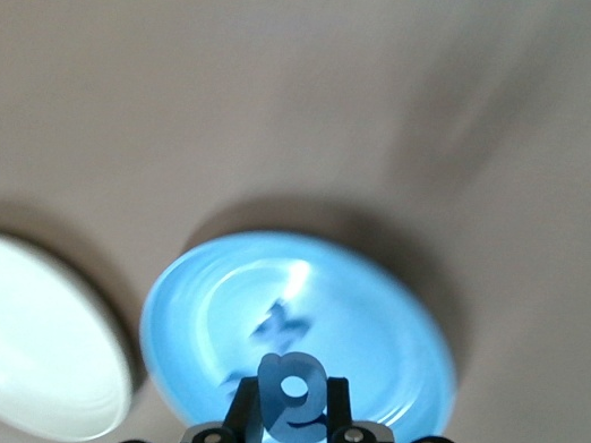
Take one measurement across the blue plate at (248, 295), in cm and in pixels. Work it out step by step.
Actual size ≈ 18.5 cm
Edge pixels: (143, 317), (450, 352)
Size in the image = √((450 - 143)² + (352 - 317)²) = 309 px
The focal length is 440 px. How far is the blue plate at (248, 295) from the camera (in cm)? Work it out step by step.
Distance = focal length · actual size / size in the image = 440 · 18.5 / 309 = 26.3 cm
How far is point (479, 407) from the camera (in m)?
0.263
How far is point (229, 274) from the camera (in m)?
0.259
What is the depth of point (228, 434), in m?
0.118
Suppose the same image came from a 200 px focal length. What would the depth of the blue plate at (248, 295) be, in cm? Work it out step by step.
Distance = focal length · actual size / size in the image = 200 · 18.5 / 309 = 12.0 cm
